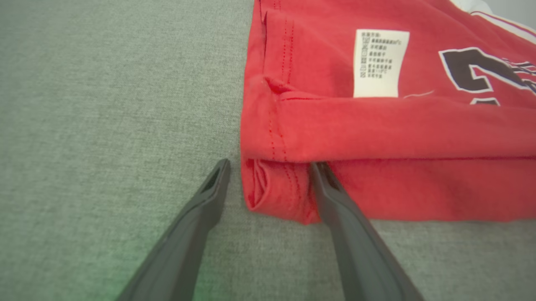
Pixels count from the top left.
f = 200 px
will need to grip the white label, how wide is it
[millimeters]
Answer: It's about 25 mm across.
